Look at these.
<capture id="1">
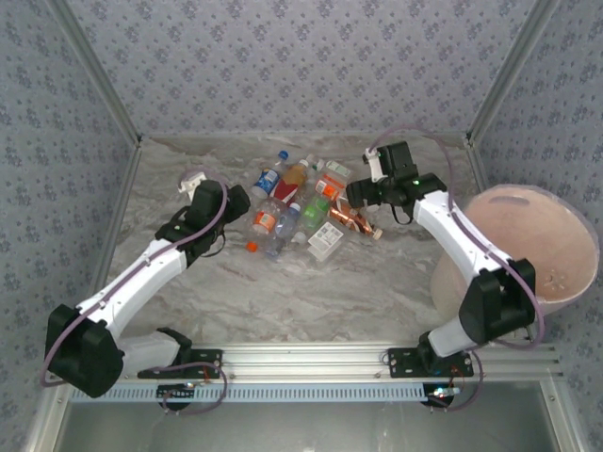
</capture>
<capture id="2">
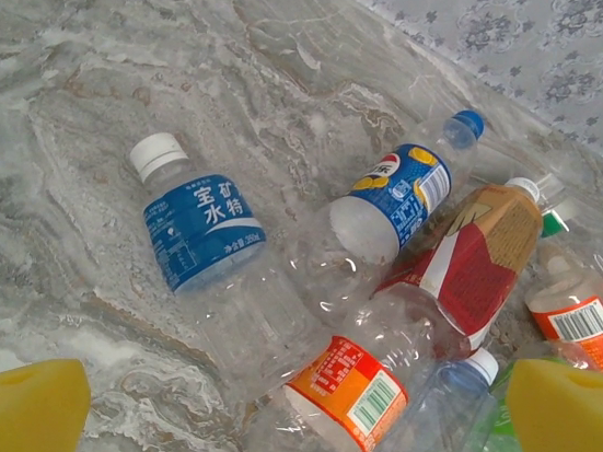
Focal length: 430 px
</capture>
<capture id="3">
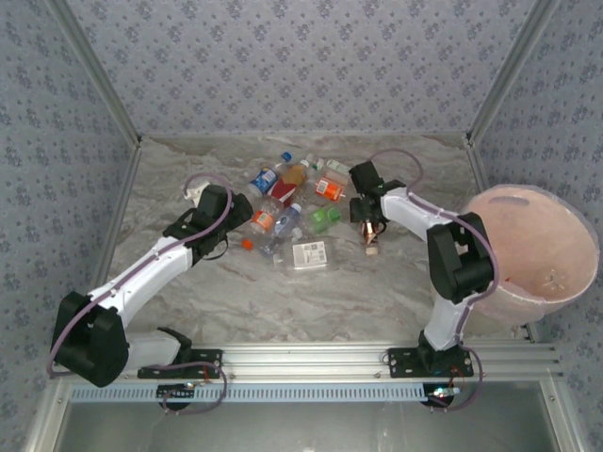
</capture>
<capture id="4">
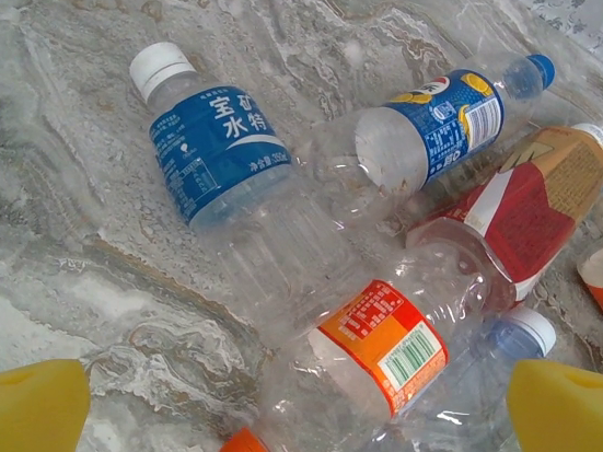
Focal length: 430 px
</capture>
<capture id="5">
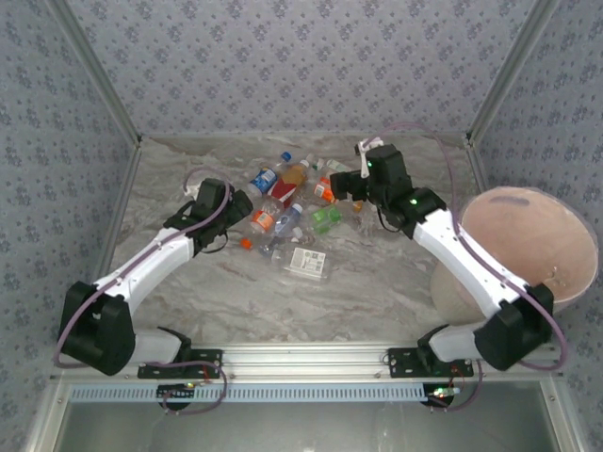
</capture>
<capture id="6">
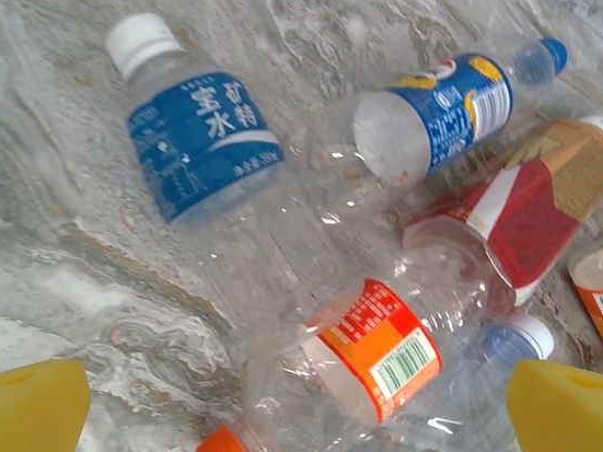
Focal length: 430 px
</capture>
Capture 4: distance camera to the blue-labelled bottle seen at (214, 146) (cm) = 19
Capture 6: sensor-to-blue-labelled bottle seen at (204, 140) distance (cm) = 17
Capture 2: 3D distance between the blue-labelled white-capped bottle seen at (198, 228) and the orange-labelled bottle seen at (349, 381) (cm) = 12
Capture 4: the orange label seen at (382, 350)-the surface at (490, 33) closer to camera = orange label seen at (382, 350)
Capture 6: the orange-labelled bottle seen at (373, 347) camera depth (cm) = 19
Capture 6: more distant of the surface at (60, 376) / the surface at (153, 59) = surface at (153, 59)
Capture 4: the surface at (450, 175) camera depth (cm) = 32
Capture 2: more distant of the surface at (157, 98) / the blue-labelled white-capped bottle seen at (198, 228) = surface at (157, 98)
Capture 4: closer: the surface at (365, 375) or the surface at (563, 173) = surface at (365, 375)
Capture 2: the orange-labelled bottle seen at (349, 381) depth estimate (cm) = 23
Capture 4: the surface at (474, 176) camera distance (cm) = 32
